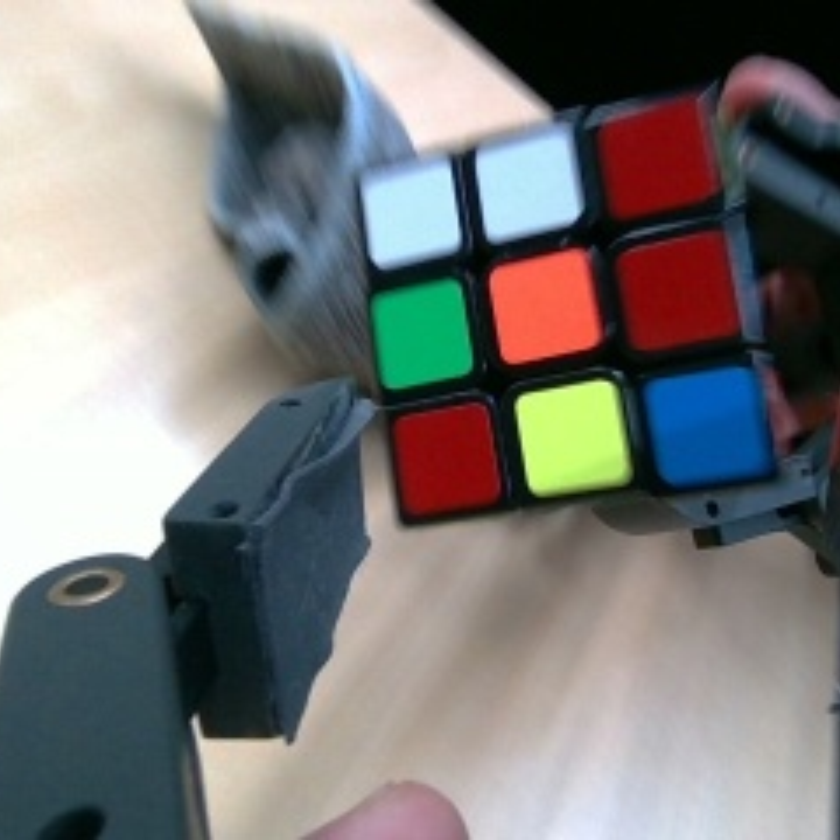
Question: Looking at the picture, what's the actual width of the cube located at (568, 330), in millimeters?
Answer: Around 73 millimeters.

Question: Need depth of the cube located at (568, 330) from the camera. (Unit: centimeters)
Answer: Around 14.4 centimeters.

